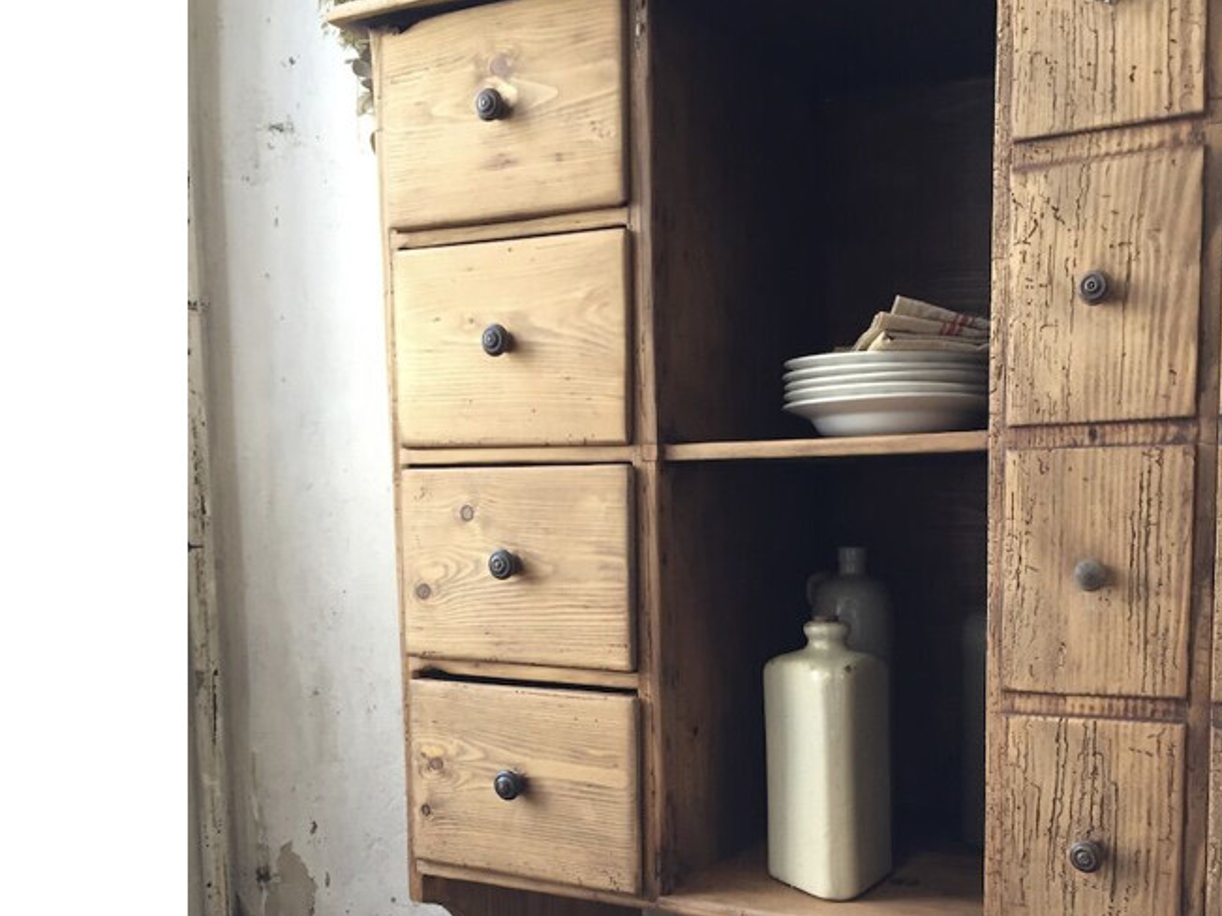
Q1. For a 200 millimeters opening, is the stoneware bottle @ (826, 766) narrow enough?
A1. yes

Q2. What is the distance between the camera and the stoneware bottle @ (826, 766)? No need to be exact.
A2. About 199 centimeters from the camera.

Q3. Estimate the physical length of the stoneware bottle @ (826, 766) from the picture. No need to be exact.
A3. It's 28 centimeters long.

